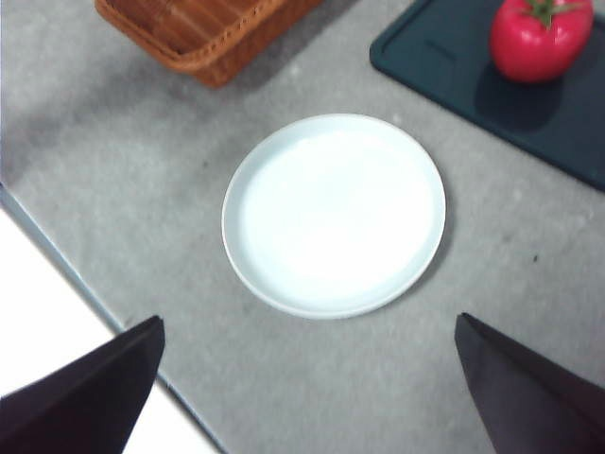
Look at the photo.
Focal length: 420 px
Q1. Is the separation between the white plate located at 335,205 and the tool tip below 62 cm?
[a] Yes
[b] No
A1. a

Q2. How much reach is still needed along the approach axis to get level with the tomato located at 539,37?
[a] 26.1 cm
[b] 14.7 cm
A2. a

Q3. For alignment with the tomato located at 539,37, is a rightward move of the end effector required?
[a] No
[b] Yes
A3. b

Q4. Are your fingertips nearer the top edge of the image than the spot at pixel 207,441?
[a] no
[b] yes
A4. b

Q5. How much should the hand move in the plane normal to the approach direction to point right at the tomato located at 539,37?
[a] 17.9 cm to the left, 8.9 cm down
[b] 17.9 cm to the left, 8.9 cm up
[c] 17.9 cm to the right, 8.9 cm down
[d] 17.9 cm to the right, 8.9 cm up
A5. d

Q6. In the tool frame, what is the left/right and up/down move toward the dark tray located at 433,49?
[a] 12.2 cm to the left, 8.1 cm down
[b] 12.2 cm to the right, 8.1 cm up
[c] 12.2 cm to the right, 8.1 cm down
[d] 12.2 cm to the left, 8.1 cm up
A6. b

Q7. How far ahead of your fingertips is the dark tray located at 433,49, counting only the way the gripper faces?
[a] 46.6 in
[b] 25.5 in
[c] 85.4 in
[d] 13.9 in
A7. d

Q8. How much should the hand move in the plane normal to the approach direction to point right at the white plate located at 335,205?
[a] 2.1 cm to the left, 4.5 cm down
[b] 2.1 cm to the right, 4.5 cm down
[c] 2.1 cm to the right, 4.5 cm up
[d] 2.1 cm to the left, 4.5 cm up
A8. b

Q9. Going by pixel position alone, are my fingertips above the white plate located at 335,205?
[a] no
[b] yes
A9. a

